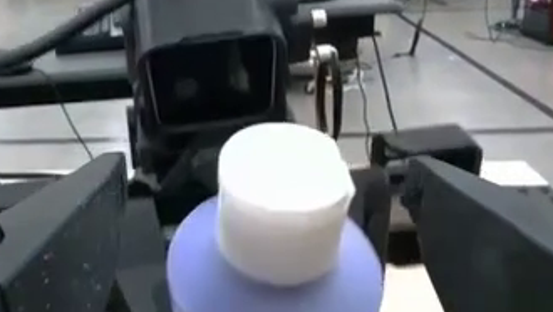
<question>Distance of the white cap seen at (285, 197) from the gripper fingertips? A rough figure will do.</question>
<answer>8 millimetres</answer>
